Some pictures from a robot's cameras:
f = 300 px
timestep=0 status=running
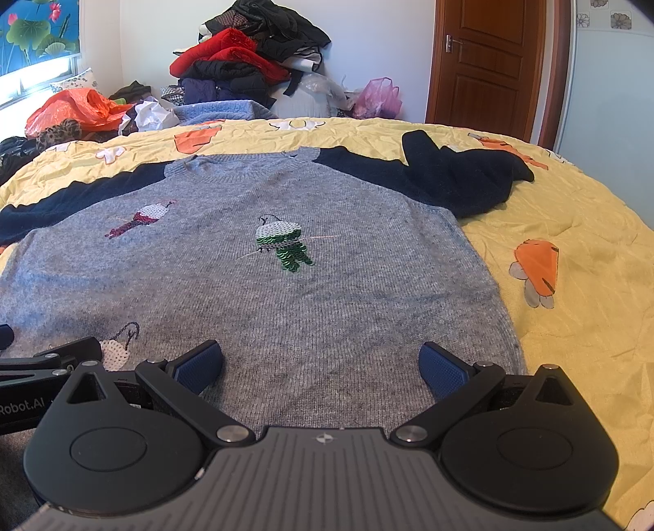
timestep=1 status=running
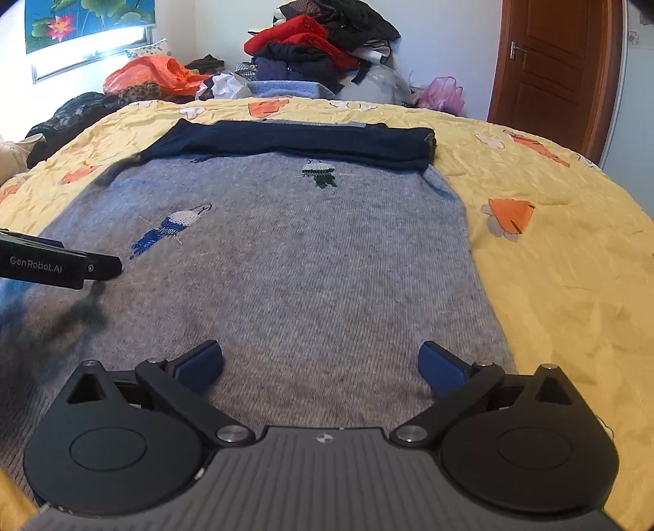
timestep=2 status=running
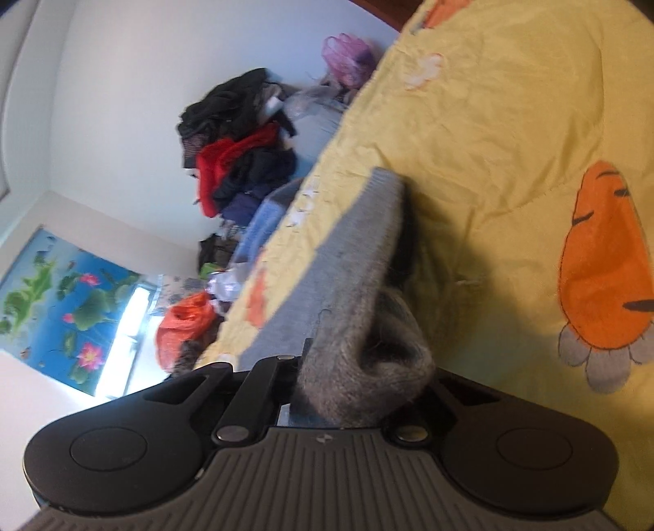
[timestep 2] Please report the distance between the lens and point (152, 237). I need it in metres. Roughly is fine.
2.8
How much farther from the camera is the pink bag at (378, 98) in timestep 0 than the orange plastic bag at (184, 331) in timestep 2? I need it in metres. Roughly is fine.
0.7
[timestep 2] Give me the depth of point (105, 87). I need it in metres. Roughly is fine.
1.7
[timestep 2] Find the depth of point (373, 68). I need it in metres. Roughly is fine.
1.6
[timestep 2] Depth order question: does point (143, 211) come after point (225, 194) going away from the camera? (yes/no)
Yes.
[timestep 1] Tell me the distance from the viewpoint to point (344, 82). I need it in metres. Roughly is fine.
1.6
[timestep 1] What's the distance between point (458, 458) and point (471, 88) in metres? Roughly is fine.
2.5
